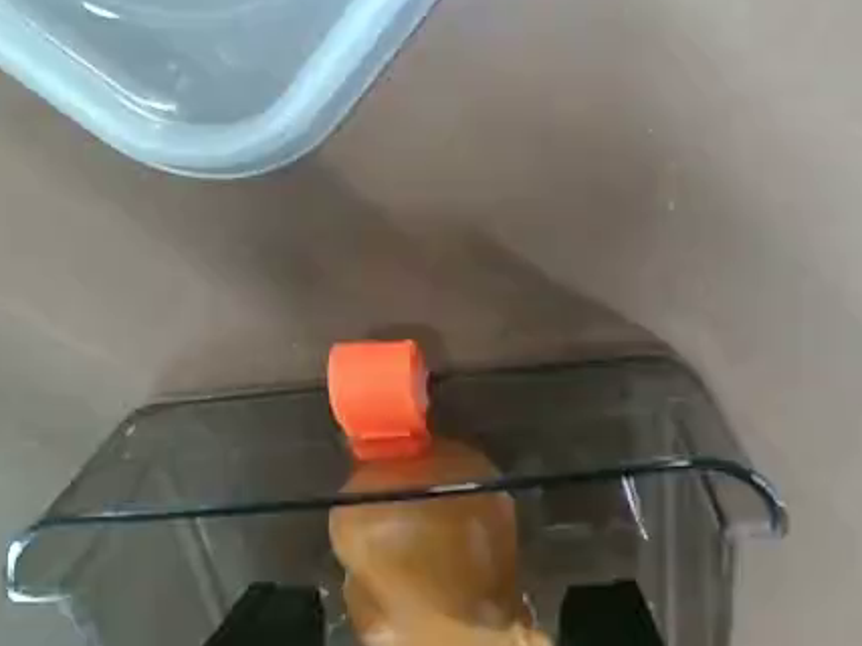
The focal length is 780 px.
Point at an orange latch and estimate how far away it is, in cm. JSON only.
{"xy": [378, 388], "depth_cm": 13.5}
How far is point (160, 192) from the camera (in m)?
0.147
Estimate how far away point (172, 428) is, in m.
0.160
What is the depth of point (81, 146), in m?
0.143
